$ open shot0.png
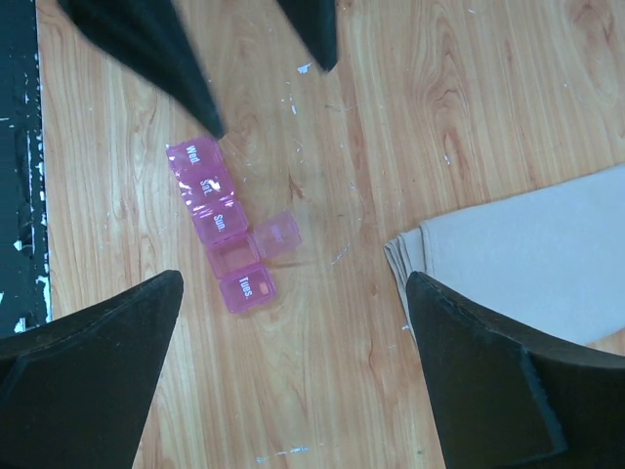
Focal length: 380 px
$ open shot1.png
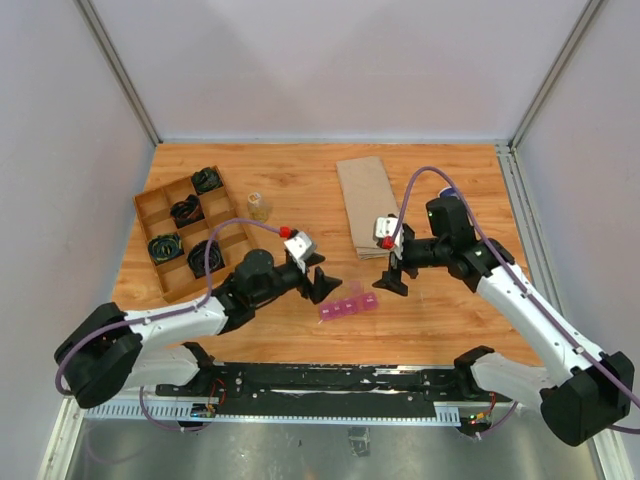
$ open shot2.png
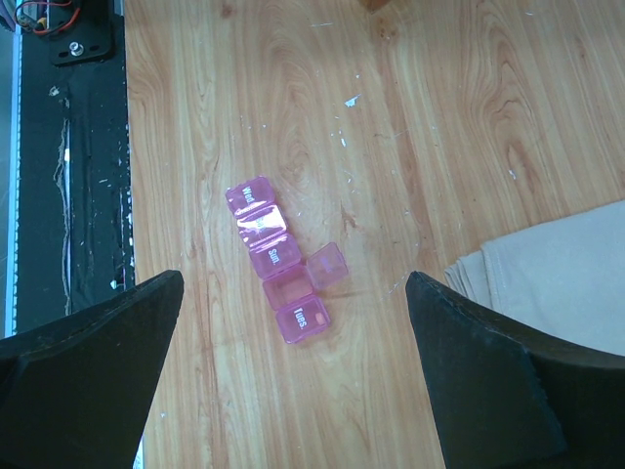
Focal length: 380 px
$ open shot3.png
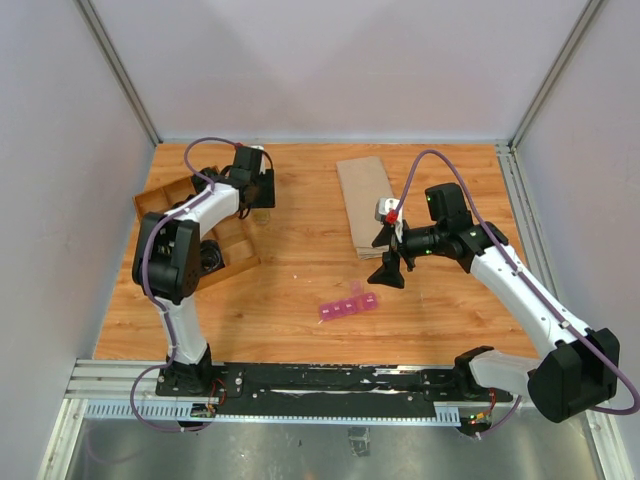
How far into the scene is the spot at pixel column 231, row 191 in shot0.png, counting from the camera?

304 mm

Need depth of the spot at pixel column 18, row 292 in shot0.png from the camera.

291 mm

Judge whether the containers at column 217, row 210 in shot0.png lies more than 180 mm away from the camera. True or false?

True

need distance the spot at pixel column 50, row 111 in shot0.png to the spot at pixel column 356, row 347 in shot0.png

324 mm

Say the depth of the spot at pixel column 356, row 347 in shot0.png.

324 mm

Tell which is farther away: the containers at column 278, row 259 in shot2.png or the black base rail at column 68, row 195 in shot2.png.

The black base rail

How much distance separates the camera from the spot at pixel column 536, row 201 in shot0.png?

344 mm

